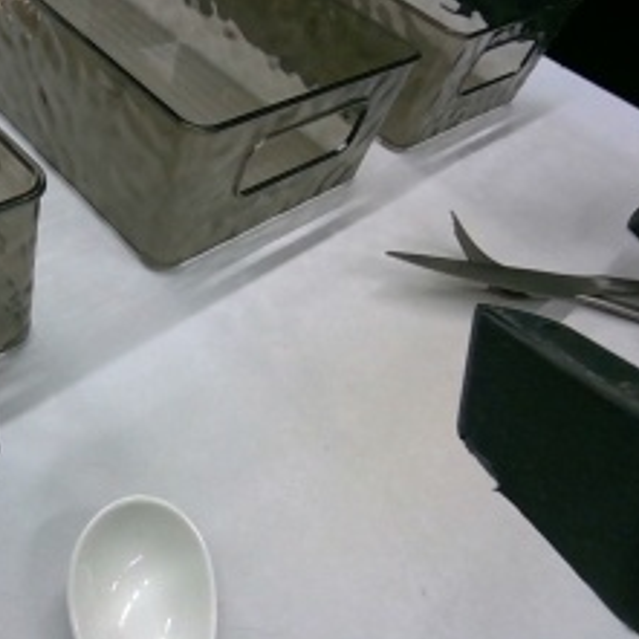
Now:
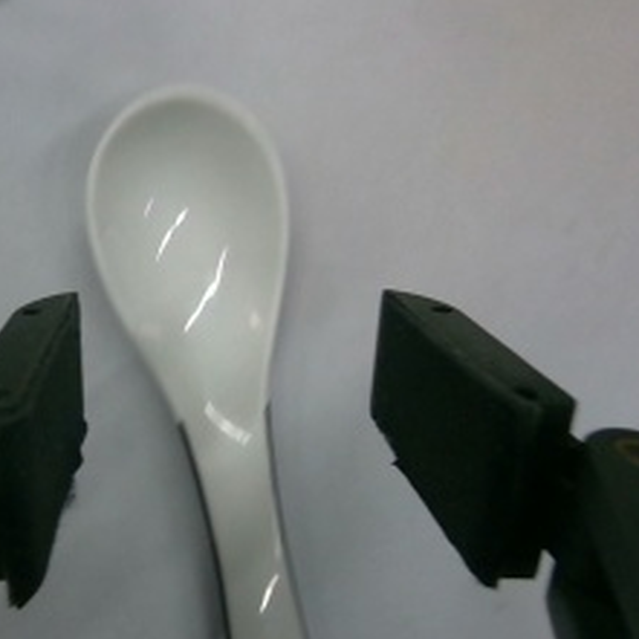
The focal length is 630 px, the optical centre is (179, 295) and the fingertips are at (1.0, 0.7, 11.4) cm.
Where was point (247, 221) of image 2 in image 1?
[188, 595]
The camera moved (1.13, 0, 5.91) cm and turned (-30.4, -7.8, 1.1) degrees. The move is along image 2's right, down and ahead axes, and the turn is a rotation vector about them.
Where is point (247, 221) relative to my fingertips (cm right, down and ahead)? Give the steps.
Same point in image 1: (188, 595)
Lens distortion: too large to triangulate
Estimated depth ≈ 13.9 cm
Right of the camera = (x − centre x) × depth / focal length = (247 − 179) × 13.9 / 630 = 1.5 cm
Down from the camera = (y − centre y) × depth / focal length = (221 − 295) × 13.9 / 630 = -1.6 cm
From the fingertips = (right, down, depth) − fingertips = (1.5, -1.6, 13.9) − (1.0, 0.7, 11.4) = (0.5, -2.3, 2.5) cm
Is that point where the fingertips would close? no
